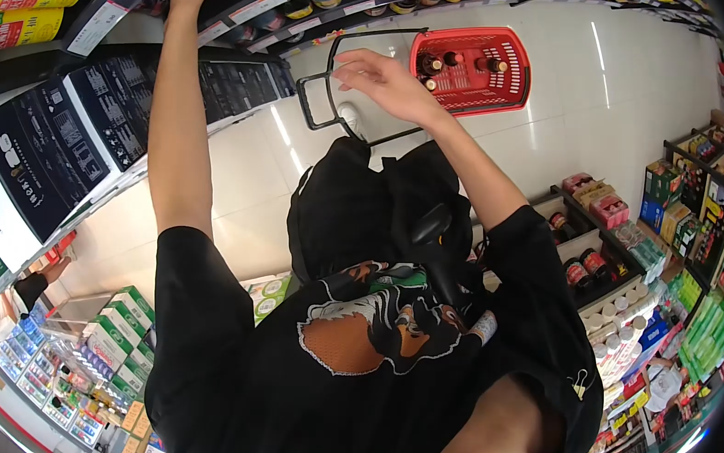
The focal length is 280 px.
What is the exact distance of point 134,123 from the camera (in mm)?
279

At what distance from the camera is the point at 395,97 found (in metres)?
0.31

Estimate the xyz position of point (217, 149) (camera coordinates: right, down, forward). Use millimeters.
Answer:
(-779, -415, 1358)

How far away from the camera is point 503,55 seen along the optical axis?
0.86 m

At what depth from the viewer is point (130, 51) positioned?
0.865ft

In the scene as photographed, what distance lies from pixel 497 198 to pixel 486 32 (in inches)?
32.11

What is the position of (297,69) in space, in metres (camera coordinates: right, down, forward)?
(-0.270, -0.695, 1.093)

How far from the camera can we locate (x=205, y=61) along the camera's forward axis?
516 mm

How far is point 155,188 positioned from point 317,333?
0.23 meters

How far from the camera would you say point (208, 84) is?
0.53m

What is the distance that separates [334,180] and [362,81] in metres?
0.29

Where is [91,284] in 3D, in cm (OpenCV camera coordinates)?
(-248.3, 60.0, 169.2)

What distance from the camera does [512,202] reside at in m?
0.33

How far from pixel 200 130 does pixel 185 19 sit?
141 millimetres

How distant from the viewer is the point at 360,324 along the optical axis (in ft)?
0.83

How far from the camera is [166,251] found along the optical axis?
0.745ft
